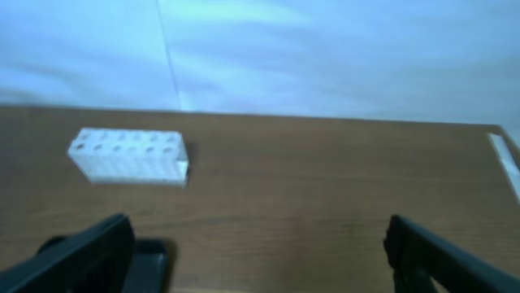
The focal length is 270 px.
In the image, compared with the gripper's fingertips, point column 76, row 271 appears lower.
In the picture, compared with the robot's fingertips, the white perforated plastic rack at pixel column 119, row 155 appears higher.
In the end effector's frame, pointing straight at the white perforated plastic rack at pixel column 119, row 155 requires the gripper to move down.
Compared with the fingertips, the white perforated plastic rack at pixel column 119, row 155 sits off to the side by 238 millimeters left.
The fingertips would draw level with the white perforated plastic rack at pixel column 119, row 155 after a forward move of 308 millimeters.
